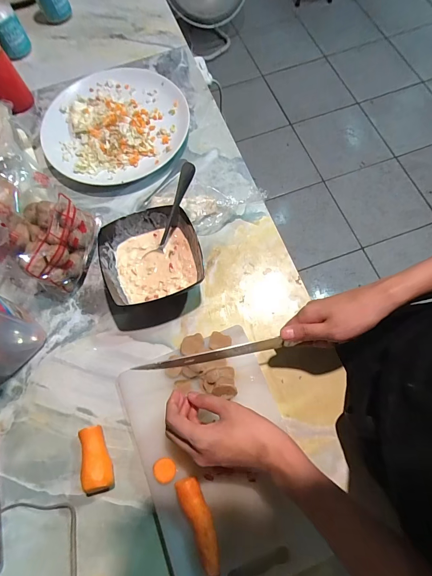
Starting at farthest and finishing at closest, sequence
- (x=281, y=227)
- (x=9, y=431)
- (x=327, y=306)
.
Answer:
(x=281, y=227)
(x=9, y=431)
(x=327, y=306)

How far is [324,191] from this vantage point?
158.3 centimetres

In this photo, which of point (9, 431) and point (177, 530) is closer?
point (177, 530)

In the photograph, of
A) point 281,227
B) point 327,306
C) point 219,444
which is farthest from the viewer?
point 281,227

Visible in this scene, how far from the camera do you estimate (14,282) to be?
503 mm

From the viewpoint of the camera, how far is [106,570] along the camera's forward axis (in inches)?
14.92

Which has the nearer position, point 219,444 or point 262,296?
point 219,444

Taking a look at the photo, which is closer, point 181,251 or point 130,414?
point 130,414

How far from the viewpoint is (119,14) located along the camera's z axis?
0.719 metres

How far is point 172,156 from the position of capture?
55.8cm

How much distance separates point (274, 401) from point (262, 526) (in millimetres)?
144

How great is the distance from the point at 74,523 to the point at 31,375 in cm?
20.1

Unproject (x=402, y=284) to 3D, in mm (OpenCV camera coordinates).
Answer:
(207, -4, 348)

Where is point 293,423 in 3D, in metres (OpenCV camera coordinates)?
(0.104, 0.183, 0.422)

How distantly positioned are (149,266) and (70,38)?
0.590 meters

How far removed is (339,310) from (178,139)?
1.360 ft

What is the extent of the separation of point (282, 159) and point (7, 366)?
1597 millimetres

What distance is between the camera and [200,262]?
17.82 inches

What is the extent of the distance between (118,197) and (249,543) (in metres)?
0.536

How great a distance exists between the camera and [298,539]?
14.69 inches

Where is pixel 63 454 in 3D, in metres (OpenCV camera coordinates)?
(-0.204, 0.224, 0.421)

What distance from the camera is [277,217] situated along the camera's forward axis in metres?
1.586

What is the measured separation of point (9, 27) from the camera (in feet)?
2.052
